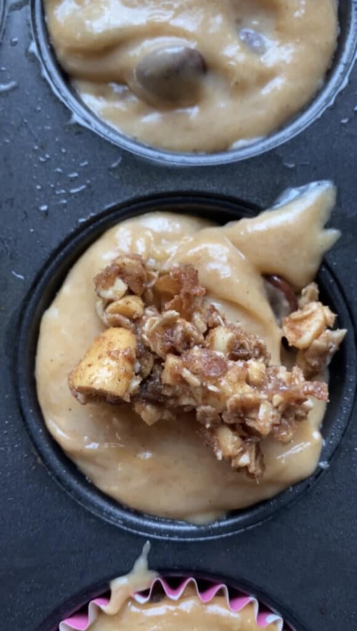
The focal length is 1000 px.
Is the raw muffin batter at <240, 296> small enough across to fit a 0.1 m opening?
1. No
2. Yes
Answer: 2
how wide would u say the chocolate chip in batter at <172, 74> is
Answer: 0.014 m
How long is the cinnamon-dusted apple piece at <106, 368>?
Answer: 0.016 m
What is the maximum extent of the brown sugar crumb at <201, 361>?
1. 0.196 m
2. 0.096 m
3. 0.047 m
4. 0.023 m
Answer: 3
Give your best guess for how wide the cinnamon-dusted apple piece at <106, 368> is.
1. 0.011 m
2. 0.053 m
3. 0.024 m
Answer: 1
